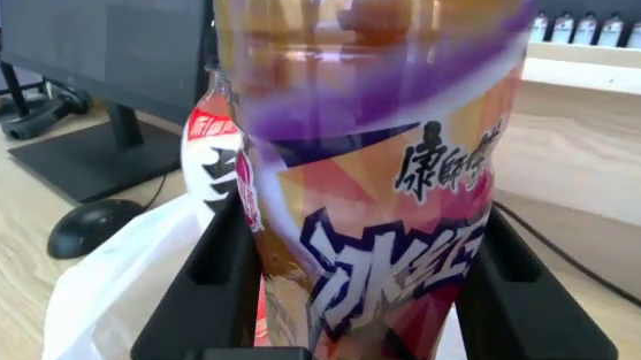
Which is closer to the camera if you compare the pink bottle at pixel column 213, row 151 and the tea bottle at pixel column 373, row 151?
The tea bottle

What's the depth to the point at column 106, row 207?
About 39.7 centimeters

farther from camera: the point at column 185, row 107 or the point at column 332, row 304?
The point at column 185, row 107

